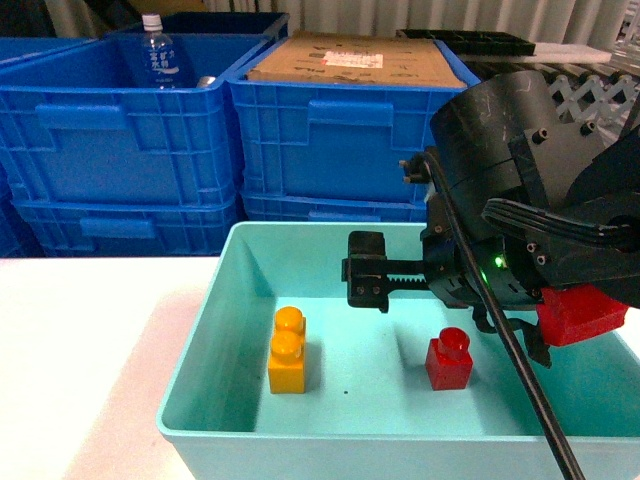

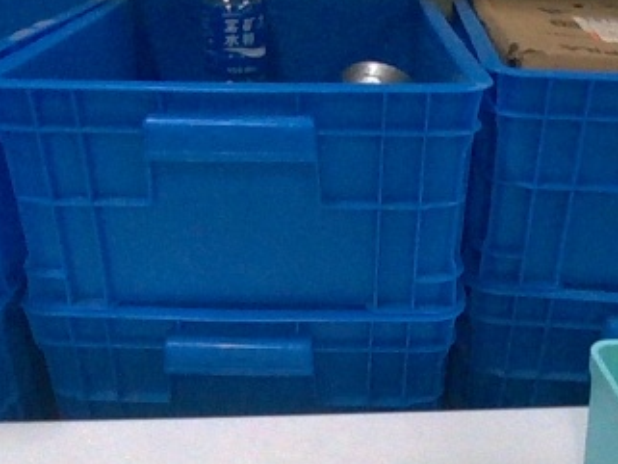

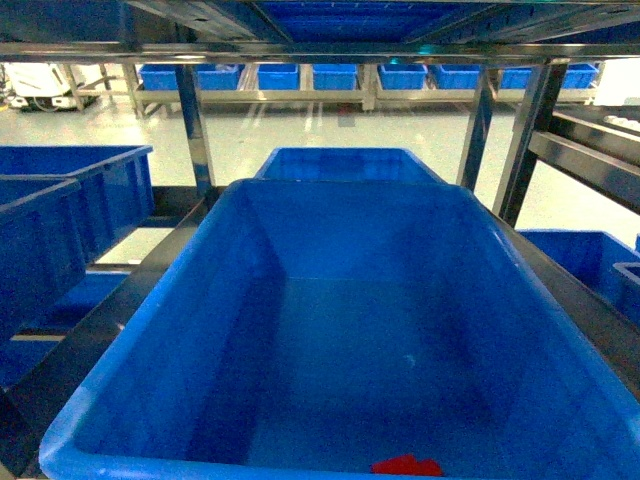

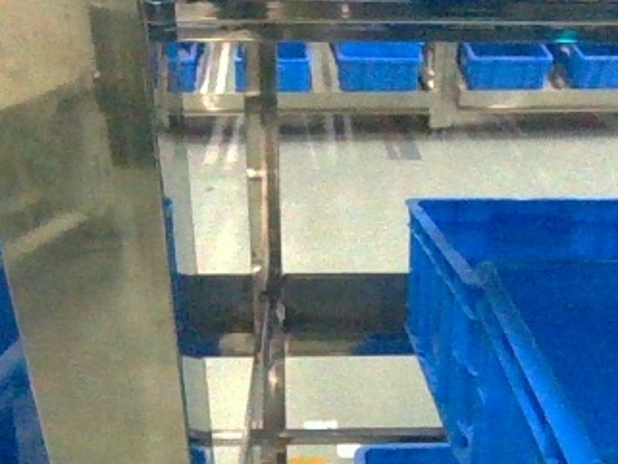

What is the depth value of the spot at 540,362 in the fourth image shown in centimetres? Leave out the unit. 41.9
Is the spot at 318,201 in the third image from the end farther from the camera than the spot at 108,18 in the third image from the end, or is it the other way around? spot at 108,18 in the third image from the end
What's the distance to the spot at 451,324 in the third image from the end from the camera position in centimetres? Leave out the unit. 54.0
